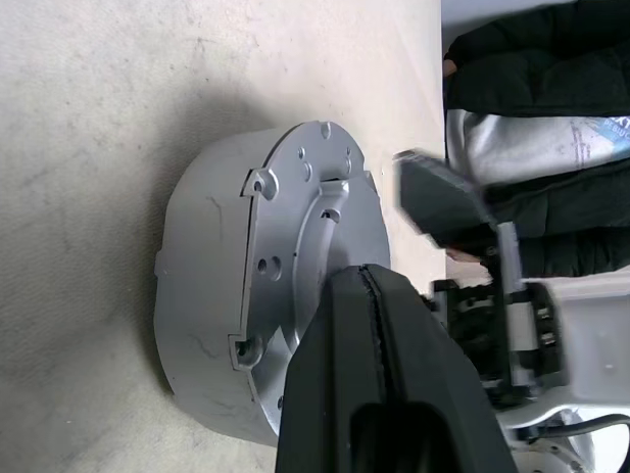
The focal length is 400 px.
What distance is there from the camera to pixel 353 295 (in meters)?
0.075

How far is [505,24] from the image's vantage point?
870mm

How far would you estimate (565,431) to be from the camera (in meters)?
0.208

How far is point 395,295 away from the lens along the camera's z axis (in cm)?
7.5

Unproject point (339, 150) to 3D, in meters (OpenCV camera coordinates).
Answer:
(0.008, -0.028, 0.132)

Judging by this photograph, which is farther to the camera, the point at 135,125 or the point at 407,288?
the point at 135,125

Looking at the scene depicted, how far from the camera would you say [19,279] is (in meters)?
0.079

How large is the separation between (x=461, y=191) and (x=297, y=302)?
0.222 ft

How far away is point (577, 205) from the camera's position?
81.6 centimetres

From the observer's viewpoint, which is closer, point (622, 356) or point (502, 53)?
point (622, 356)

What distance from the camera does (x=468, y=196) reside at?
13.5cm

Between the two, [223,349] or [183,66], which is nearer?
[223,349]

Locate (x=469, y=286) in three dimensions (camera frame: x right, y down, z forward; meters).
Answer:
(0.068, 0.022, 0.175)

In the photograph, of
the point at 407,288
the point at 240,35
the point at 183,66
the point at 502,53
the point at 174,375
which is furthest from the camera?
the point at 502,53

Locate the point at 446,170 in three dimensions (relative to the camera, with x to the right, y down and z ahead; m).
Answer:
(0.042, -0.021, 0.129)

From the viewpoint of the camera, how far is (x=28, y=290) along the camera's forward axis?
0.080m

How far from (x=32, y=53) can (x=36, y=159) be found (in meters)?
0.022

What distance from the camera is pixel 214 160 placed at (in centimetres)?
10.9

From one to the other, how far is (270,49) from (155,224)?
0.100 metres

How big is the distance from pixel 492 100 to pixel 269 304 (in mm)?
886

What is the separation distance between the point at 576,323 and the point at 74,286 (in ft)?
0.565

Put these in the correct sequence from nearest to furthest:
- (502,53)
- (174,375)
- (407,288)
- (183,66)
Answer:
(407,288) → (174,375) → (183,66) → (502,53)

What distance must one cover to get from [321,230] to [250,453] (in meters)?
0.085
